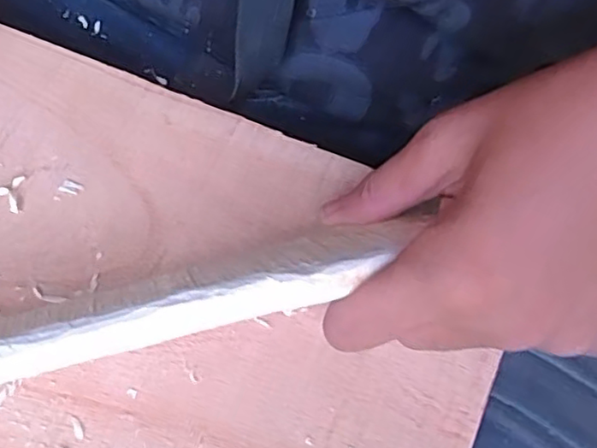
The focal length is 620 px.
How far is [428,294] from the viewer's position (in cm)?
19.0

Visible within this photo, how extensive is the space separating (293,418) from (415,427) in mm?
44

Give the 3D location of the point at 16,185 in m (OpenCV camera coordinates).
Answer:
(-0.123, -0.017, 0.252)

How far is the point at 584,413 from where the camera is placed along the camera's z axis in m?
0.258

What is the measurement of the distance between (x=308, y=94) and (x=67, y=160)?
0.130 meters

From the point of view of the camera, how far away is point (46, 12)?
0.346m

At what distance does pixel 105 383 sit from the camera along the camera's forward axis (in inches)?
8.55

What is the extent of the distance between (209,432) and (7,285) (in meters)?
0.101

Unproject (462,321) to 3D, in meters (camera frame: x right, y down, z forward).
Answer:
(0.046, 0.030, 0.191)

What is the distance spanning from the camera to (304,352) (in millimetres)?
236

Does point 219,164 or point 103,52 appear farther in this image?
point 103,52

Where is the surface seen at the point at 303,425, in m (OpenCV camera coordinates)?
(0.001, 0.074, 0.221)

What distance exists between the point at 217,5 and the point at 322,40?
0.055 m

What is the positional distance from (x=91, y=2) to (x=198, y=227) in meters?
0.177

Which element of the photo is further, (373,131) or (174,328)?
(373,131)

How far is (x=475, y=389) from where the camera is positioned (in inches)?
9.44

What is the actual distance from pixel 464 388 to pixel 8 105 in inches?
9.09

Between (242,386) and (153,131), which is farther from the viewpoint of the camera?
(153,131)

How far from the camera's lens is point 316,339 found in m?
0.239

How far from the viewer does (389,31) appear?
302 mm

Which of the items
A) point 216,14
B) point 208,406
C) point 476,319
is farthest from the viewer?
point 216,14

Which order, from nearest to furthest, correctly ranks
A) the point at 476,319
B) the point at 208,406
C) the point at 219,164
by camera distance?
the point at 476,319 < the point at 208,406 < the point at 219,164

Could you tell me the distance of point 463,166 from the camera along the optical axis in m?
0.209
